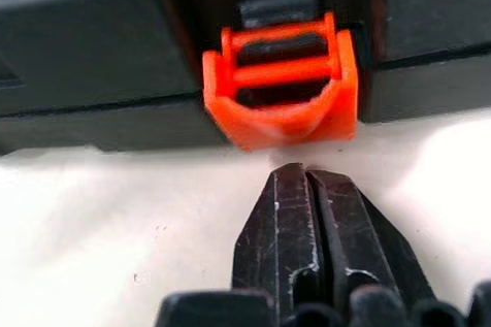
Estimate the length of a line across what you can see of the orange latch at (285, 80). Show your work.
Actual size ~ 2.7 cm
Endpoints: (204, 90), (357, 73)
Size in the image = sqrt((357 - 204)**2 + (90 - 73)**2) = 154 px
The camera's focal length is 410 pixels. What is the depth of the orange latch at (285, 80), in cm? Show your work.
Depth = focal length * actual size / size in the image = 410 * 2.7 / 154 = 7.2 cm
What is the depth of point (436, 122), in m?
0.107
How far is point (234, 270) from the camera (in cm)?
6.8
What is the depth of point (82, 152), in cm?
12.5
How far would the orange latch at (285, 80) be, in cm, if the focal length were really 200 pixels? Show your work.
Depth = focal length * actual size / size in the image = 200 * 2.7 / 154 = 3.5 cm
